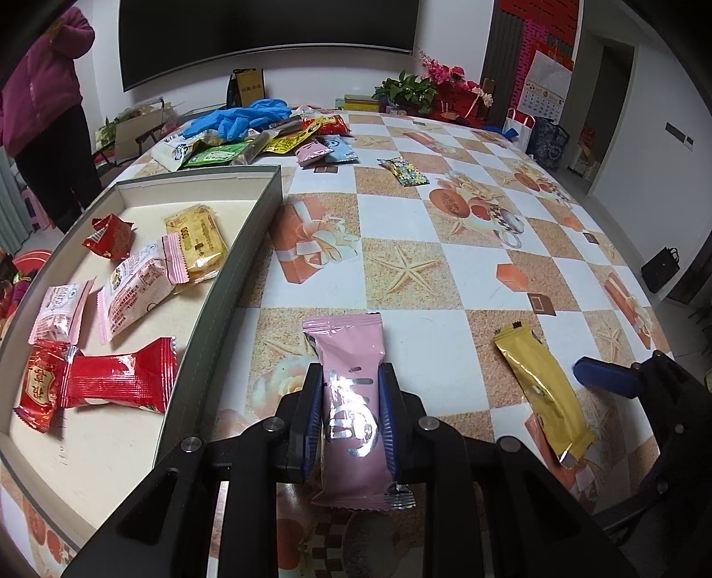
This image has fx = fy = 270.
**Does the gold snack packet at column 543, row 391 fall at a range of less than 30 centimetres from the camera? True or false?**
true

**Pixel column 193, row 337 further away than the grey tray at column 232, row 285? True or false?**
false

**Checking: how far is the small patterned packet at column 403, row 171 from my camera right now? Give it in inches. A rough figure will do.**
10 inches

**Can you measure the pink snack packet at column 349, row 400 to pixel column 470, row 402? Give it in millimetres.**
67 millimetres

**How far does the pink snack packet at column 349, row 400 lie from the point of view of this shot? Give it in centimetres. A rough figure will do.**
10 centimetres

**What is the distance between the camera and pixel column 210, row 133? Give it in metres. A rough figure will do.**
0.30 metres

